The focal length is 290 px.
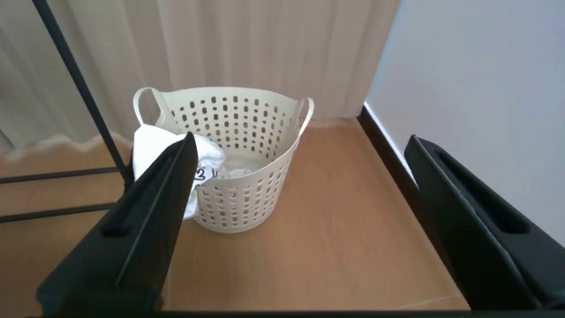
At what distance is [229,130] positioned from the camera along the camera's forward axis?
101.2cm

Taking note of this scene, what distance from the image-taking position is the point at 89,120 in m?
1.074

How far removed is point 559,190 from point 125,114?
50.31 inches

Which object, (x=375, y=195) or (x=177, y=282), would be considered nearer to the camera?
(x=177, y=282)

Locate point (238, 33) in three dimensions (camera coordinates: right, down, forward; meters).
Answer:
(-0.137, -0.420, 0.940)

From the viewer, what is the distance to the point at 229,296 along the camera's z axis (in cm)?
78.1

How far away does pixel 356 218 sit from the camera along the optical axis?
0.992 metres

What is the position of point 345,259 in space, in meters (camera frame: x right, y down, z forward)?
(0.204, 0.311, 0.883)

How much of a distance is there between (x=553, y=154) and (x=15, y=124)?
1567 millimetres

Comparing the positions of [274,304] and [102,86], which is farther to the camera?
[102,86]

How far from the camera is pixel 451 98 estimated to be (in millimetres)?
830

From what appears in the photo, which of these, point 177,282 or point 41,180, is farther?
point 41,180

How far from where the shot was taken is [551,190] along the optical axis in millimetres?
596

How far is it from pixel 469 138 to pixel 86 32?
3.767 feet

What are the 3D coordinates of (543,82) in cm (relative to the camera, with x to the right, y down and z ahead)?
(55.9, -16.3, 59.5)

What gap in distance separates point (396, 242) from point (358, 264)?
0.542 ft

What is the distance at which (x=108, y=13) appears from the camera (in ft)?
2.743

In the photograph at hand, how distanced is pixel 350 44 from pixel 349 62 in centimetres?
7.4

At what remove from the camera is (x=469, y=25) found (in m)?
0.750

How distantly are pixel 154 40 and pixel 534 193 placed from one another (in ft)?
3.657

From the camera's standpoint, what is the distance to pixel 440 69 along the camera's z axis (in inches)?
33.85
